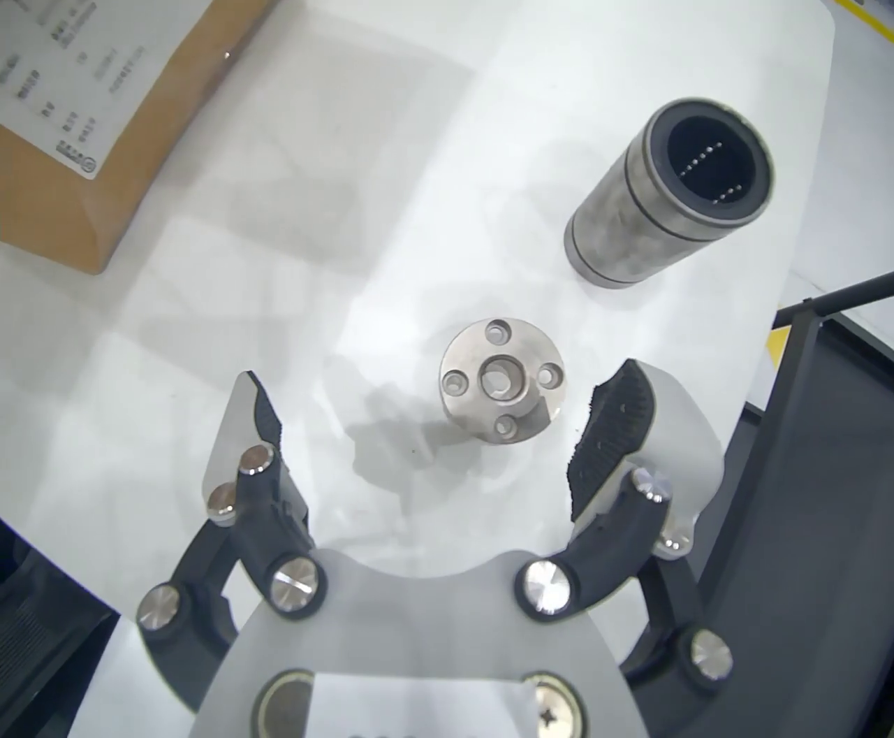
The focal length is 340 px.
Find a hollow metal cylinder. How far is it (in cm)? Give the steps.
Location: (693, 177)
Edge pixels: (633, 139), (694, 252)
Size in pixels = √((694 − 633)² + (252 − 139)²) = 128 px
Actual size ≈ 4.8 cm
Depth = focal length × actual size / size in pixels = 340 × 4.8 / 128 = 12.8 cm
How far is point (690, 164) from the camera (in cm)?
12.9
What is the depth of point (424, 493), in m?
0.162
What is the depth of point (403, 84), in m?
0.189
